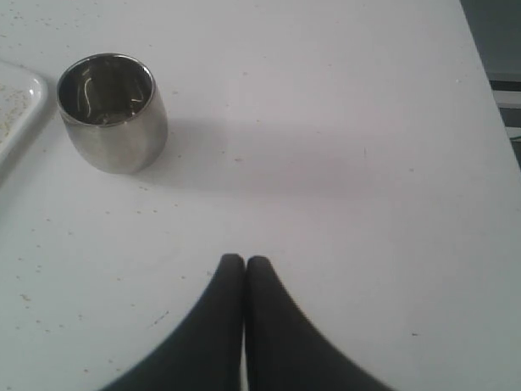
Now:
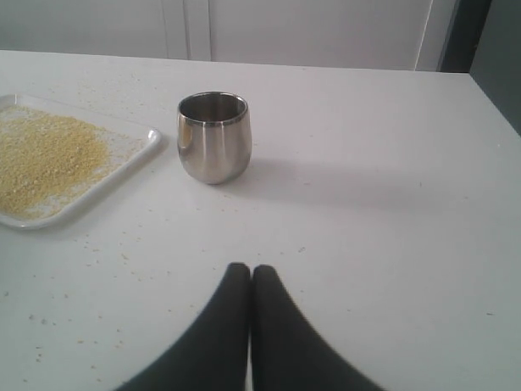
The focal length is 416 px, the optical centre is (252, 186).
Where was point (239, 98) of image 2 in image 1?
[144, 68]
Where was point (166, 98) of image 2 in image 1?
[49, 6]
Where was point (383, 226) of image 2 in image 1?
[320, 223]
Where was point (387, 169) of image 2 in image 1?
[329, 130]
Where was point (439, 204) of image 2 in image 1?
[381, 184]
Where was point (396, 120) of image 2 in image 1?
[344, 41]
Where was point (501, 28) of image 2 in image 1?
out of view
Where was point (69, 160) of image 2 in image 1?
out of view
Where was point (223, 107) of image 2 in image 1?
[123, 69]
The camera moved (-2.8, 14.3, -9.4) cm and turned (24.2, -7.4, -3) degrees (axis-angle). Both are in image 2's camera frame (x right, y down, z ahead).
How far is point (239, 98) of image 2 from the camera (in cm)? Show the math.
In image 1: (144, 68)
Lens distortion: small
Corrected for the turn = (144, 68) rotated by (-24.2, 7.4, 3) degrees = (204, 244)
Disparity in y = 244 - 98 = 146 px
Pixels from centre = 244 - 186 = 58 px
Depth = (focal length × move down - pixels from centre × move ahead) / disparity = (416 × 14.3 - 58 × (-9.4)) / 146 = (5948.8 - (-545.2)) / 146 = 6494 / 146 = 44.5 cm
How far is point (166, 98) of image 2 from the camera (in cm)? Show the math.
In image 1: (49, 6)
Lens distortion: small
Corrected for the turn = (49, 6) rotated by (-24.2, 7.4, 3) degrees = (130, 188)
Disparity in y = 188 - 98 = 90 px
Pixels from centre = 188 - 186 = 2 px
Depth = (focal length × move down - pixels from centre × move ahead) / disparity = (416 × 14.3 - 2 × (-9.4)) / 90 = (5948.8 - (-18.8)) / 90 = 5967.6 / 90 = 66.3 cm
